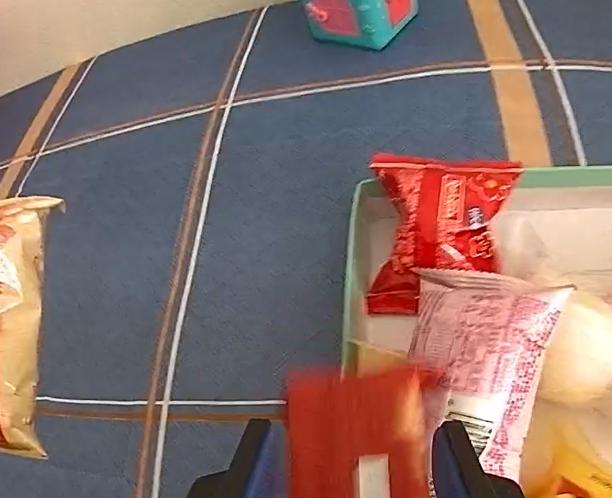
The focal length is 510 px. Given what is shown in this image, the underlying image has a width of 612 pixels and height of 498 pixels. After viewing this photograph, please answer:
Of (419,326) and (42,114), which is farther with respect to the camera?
(42,114)

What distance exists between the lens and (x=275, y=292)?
0.910ft

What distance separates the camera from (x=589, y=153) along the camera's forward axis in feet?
0.893

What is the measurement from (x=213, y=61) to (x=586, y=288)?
352 mm

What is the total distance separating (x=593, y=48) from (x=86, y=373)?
0.422 meters

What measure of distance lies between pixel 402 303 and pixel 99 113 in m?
0.344

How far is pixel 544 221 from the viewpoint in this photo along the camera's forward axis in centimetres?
25.5

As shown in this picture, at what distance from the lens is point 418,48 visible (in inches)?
14.35

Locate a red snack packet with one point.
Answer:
[357, 486]

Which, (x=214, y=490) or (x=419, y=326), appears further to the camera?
(x=419, y=326)

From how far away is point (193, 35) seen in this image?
0.469m

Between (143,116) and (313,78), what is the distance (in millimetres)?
147

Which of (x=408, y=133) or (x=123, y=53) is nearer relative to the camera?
(x=408, y=133)

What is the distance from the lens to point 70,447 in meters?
0.258

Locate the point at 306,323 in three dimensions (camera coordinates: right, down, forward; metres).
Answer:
(0.000, 0.039, 0.262)

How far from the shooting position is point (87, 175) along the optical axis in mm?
384

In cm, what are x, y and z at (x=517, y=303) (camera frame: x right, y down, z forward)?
(7.0, 1.7, 15.7)

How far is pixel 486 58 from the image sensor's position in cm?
33.7
